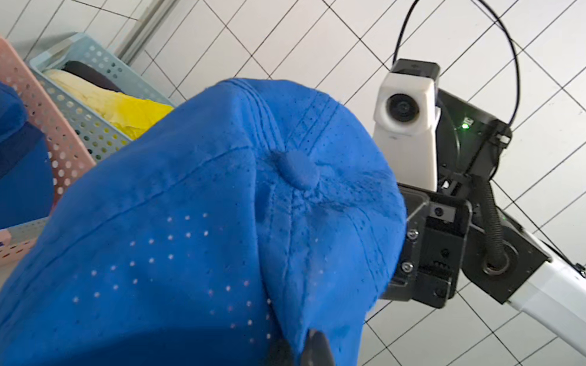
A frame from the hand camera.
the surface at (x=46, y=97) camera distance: 49.4 cm.
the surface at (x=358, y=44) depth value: 68.9 cm.
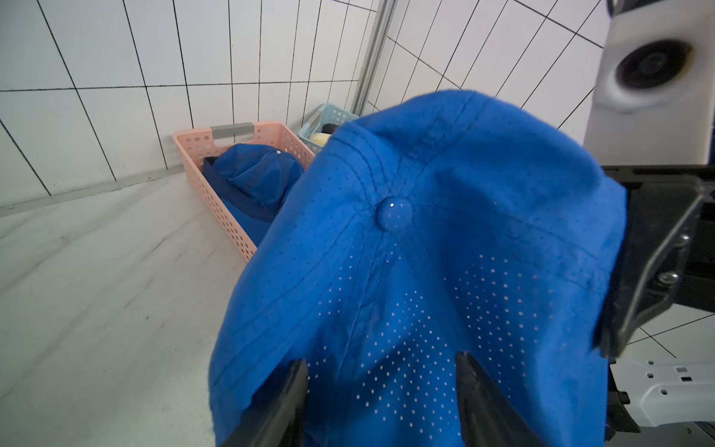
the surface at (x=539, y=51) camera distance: 47.6 cm.
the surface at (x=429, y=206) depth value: 10.9 cm.
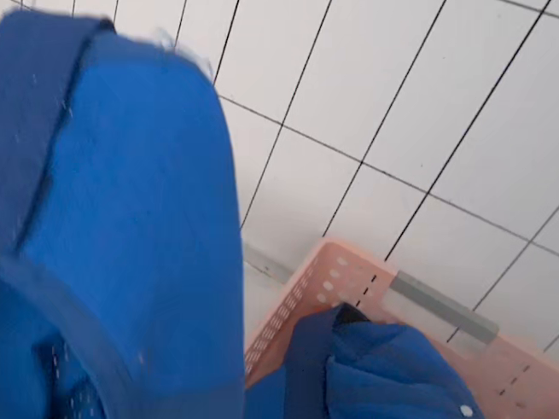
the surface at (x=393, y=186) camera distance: 60.7 cm.
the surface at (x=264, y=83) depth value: 59.7 cm.
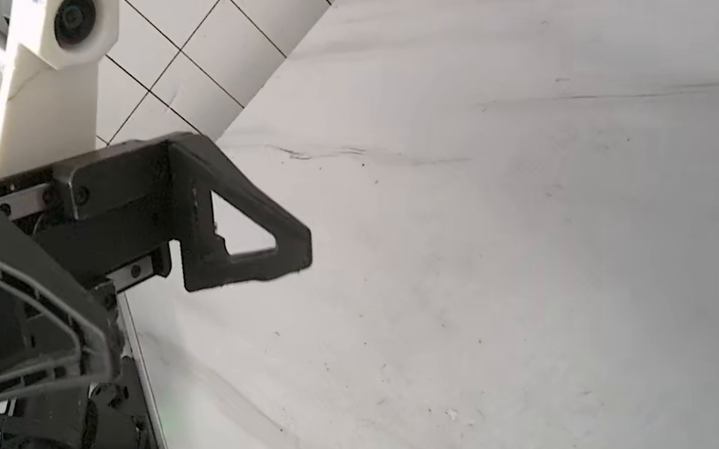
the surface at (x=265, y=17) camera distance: 73.5 cm.
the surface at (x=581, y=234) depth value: 43.9 cm.
